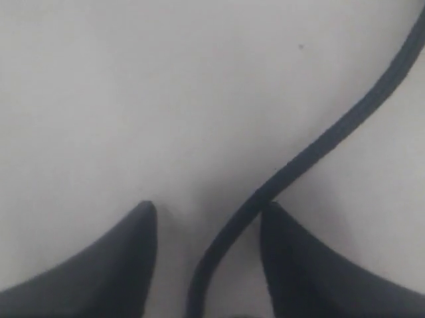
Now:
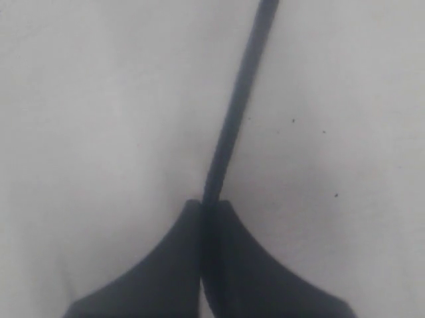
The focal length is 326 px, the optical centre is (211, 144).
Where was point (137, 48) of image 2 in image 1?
[118, 170]
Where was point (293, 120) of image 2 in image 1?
hidden
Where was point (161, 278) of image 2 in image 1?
on the gripper
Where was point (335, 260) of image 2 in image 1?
out of view
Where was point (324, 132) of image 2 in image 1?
hidden
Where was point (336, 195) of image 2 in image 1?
hidden
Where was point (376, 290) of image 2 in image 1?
out of view
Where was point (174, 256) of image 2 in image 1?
on the gripper
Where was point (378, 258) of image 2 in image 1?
out of view
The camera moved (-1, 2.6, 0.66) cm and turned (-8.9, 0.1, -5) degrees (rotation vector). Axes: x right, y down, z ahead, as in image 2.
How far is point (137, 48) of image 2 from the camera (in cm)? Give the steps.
In image 1: (118, 170)
Lens distortion: small
Corrected for the turn = (118, 170) rotated by (8.9, -0.1, 5) degrees = (118, 111)
Parallax in y = 111 − 48 = 63 px
Pixels from centre = 111 − 144 = -33 px
Depth = (focal length × move down − pixels from centre × move ahead) ÷ parallax = (326 × 2.6 − (-33) × 0.66) ÷ 63 = (847.6 − (-21.78)) ÷ 63 = 869.38 ÷ 63 = 13.8 cm
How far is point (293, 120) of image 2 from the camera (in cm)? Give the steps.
In image 1: hidden, so can't triangulate
Estimated depth ≈ 13.3 cm
